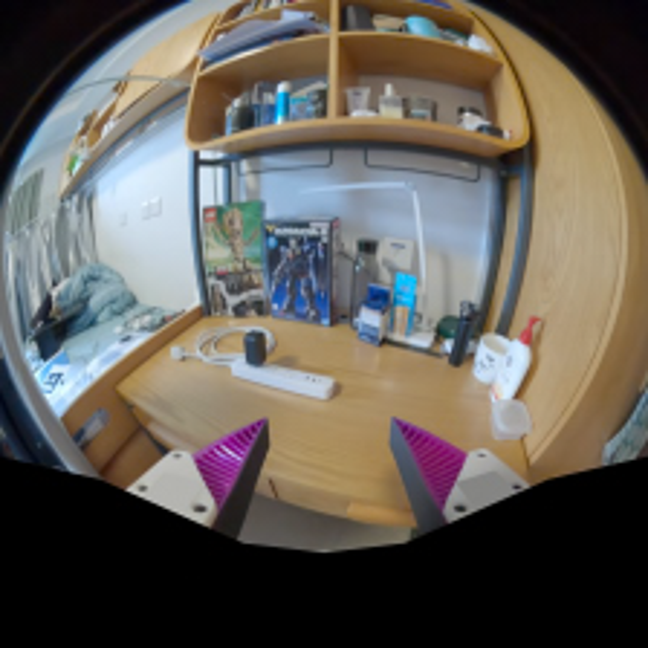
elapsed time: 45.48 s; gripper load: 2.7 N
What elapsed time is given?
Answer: The elapsed time is 45.48 s.
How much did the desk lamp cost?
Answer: Can't tell from the photo
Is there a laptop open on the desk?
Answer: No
Which one is more in the foreground, the white power strip at x=287, y=377 or the wooden desk at x=334, y=435?
Answer: Looks like the wooden desk.
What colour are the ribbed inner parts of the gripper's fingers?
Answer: Purple
